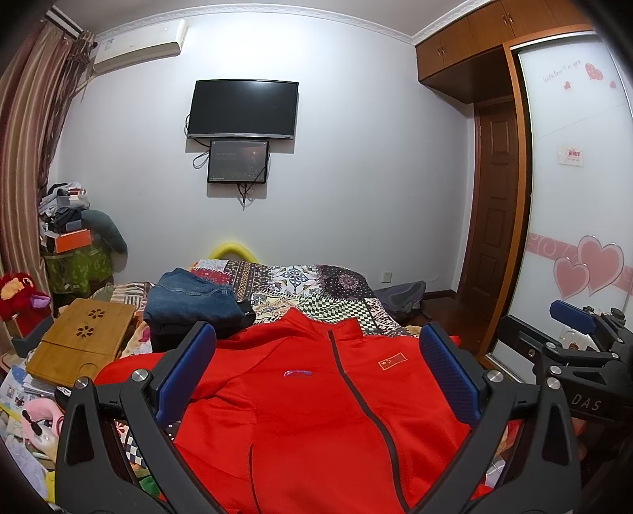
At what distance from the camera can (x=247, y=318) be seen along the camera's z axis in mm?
599

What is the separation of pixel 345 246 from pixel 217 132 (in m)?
1.24

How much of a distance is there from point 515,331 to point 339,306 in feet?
2.52

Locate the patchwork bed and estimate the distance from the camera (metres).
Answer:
(317,285), 0.950 metres

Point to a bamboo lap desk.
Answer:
(82, 340)

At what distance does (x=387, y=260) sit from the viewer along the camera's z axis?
1987 millimetres

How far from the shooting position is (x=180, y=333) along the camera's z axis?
476 mm

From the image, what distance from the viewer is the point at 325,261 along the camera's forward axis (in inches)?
72.61

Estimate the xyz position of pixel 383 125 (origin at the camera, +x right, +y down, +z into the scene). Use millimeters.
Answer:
(525, -1015, 1657)

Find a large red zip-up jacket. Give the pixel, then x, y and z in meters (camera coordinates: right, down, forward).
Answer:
(317,407), at (0.001, 0.257, 0.357)

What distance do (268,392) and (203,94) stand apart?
66.70 inches

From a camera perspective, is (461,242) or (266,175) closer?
(266,175)

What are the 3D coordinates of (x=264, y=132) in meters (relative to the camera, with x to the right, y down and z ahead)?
(-0.335, -0.801, 1.409)

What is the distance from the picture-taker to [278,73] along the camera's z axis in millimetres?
1358

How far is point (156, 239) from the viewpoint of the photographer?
146.3 centimetres

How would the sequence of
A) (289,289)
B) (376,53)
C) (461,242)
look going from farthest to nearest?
(461,242) → (376,53) → (289,289)

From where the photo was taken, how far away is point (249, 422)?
29.5cm

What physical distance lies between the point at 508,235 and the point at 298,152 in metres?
1.79

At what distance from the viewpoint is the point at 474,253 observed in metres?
1.95

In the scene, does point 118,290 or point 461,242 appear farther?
point 461,242
